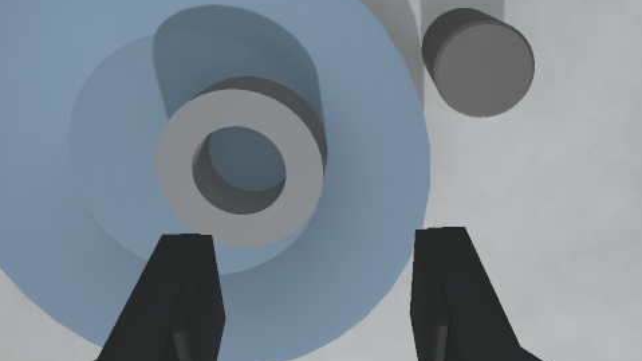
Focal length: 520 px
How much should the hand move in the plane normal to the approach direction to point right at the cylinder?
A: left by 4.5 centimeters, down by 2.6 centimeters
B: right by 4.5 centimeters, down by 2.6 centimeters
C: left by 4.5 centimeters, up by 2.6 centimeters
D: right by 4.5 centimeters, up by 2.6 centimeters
D
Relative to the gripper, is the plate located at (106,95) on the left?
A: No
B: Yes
B
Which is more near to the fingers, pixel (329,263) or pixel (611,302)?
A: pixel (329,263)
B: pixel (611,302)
A
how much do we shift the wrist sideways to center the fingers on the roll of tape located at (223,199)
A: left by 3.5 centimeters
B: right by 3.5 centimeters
A
